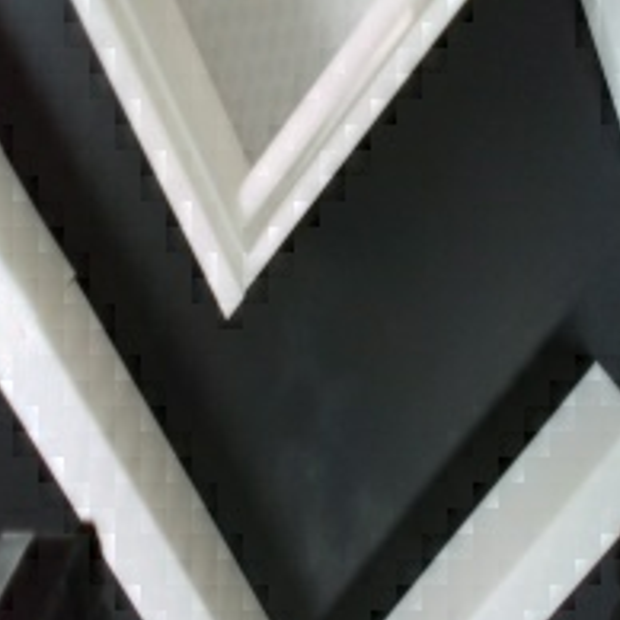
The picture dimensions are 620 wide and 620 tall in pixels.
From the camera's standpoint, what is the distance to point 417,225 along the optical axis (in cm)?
19.8

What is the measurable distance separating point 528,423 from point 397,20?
0.126m

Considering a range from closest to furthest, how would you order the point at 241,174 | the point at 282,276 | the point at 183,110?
the point at 183,110 < the point at 241,174 < the point at 282,276

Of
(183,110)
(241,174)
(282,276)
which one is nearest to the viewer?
(183,110)

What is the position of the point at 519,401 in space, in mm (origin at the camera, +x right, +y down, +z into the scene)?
(88, 22, 211)

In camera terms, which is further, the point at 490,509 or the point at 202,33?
the point at 490,509

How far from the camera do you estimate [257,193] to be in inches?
5.68

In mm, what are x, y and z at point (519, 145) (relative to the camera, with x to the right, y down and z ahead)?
(81, -36, 193)

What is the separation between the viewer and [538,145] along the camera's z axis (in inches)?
7.60

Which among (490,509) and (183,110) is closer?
(183,110)

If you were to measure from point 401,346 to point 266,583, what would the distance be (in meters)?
0.085

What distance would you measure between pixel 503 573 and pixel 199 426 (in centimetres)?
12.5

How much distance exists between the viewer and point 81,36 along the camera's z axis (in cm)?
18.6

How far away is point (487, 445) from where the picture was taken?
0.705ft

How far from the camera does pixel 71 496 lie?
186 mm

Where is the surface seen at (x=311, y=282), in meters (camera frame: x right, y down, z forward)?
(0.001, -0.006, 0.202)

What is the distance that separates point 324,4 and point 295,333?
7.3 cm

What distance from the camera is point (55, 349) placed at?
17.8 cm

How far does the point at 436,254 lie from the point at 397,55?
0.254ft

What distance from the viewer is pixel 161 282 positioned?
202 millimetres

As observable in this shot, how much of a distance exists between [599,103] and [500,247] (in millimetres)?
47

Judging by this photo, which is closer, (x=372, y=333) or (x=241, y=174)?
(x=241, y=174)

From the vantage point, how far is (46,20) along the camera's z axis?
18.5cm
